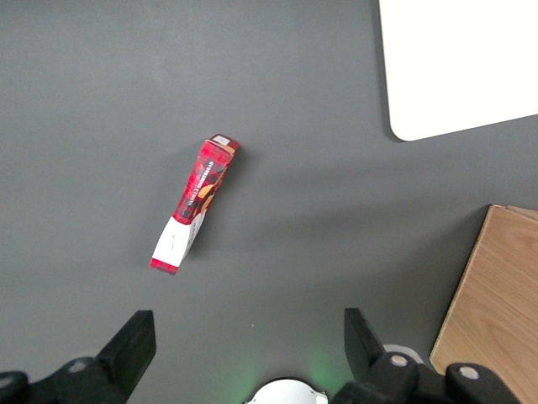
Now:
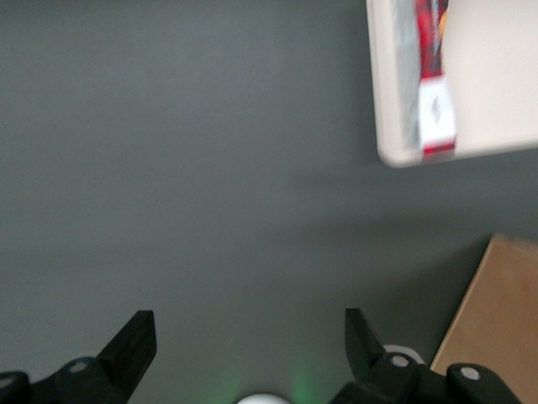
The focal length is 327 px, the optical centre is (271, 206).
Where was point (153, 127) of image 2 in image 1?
[171, 115]
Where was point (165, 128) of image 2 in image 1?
[183, 115]
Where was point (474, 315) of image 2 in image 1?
[480, 280]
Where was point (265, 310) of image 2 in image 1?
[284, 294]
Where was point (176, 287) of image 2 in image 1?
[195, 278]
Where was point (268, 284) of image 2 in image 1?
[287, 267]
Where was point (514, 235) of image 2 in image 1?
[509, 205]
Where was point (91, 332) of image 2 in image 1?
[102, 334]
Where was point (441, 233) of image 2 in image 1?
[447, 207]
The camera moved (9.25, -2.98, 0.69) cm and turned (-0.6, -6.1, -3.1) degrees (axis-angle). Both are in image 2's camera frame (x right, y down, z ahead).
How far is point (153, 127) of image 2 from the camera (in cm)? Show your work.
Same point in image 1: (171, 115)
Lens distortion: small
With the camera's turn undone = (171, 115) rotated by (0.6, 6.1, 3.1) degrees = (213, 109)
Shift in x = 213 − 153 = 60 px
Pixels from centre = 213 − 271 = -58 px
Depth = (focal length × move right − pixels from centre × move ahead) ÷ shift = (327 × 9.25 − (-58) × 0.69) ÷ 60 = (3024.75 − (-40.02)) ÷ 60 = 3064.77 ÷ 60 = 51.1 cm
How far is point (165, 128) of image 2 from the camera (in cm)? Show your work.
Same point in image 1: (183, 115)
Lens distortion: small
With the camera's turn undone = (183, 115) rotated by (0.6, 6.1, 3.1) degrees = (224, 110)
Shift in x = 224 − 165 = 59 px
Pixels from centre = 224 − 271 = -47 px
Depth = (focal length × move right − pixels from centre × move ahead) ÷ shift = (327 × 9.25 − (-47) × 0.69) ÷ 59 = (3024.75 − (-32.43)) ÷ 59 = 3057.18 ÷ 59 = 51.8 cm
